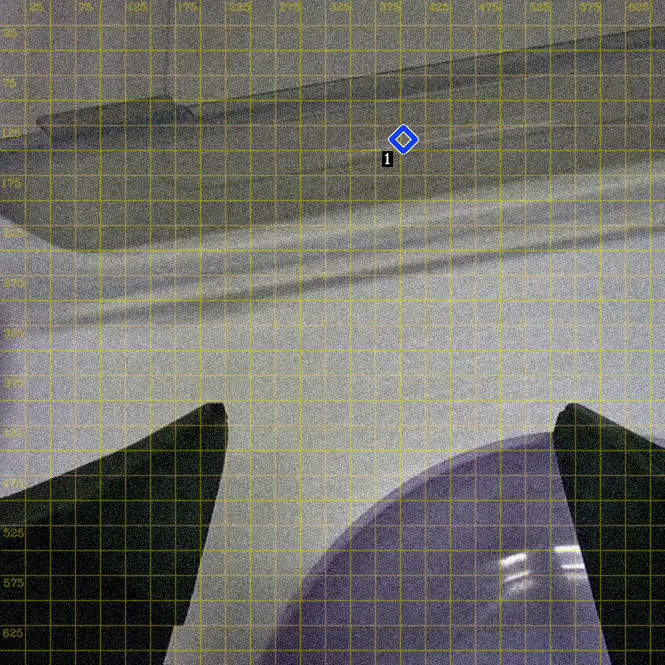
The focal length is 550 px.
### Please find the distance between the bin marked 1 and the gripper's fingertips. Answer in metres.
Around 0.108 m to the bin marked 1.

